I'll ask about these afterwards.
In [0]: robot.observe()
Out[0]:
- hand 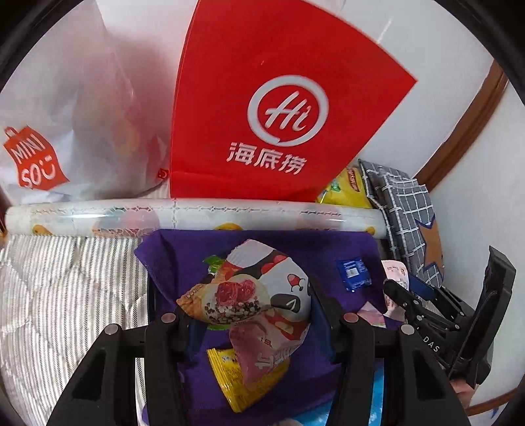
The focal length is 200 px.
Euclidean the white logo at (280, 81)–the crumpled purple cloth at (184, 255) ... 19.8 cm.
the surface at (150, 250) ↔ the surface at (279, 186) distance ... 17.8 cm.
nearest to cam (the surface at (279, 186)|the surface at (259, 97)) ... The surface at (259, 97).
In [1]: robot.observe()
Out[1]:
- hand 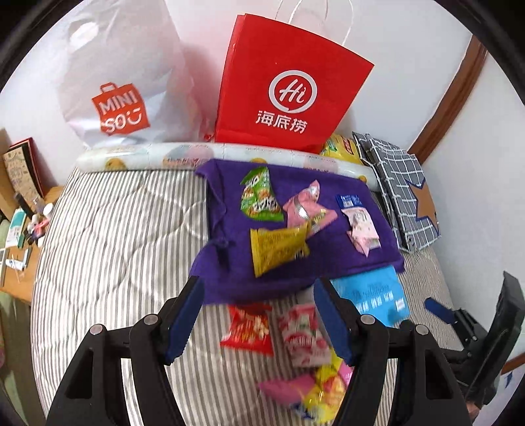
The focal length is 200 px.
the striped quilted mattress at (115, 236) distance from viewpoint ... 22.7 cm.
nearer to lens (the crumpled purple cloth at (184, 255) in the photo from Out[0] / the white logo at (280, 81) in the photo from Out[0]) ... The white logo.
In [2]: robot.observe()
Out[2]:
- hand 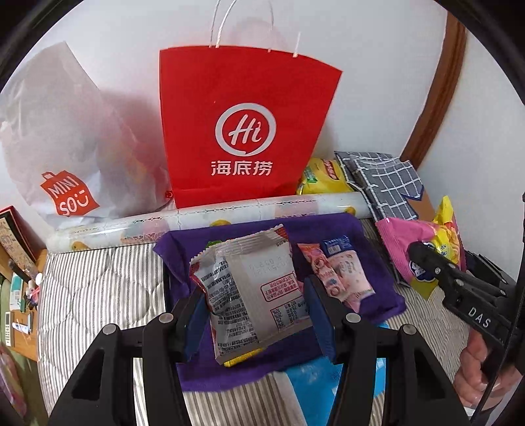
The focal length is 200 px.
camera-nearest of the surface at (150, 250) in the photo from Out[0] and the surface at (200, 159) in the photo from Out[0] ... The surface at (150, 250) in the photo from Out[0].
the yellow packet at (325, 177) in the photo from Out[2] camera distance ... 40.7 cm.
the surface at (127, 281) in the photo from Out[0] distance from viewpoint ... 18.2 cm.
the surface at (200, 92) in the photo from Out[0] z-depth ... 14.4 cm.
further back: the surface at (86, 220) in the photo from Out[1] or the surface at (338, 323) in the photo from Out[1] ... The surface at (86, 220) in the photo from Out[1].
